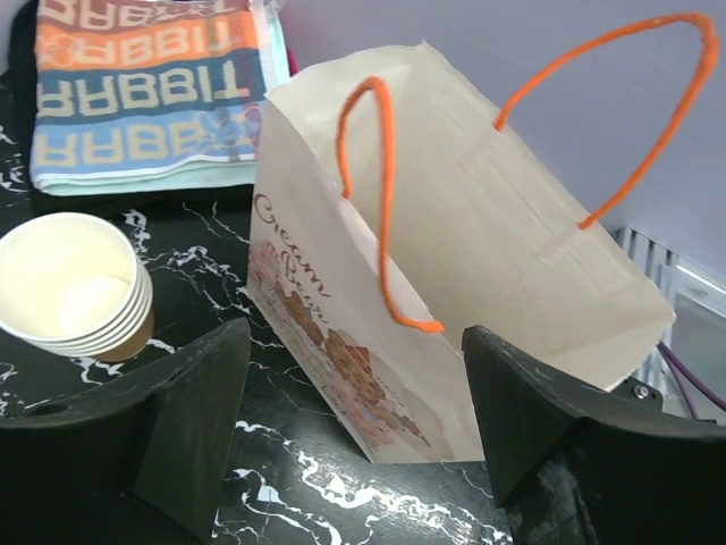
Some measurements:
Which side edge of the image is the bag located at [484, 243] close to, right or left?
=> right
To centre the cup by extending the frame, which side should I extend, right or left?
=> left
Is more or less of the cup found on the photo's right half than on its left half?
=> less
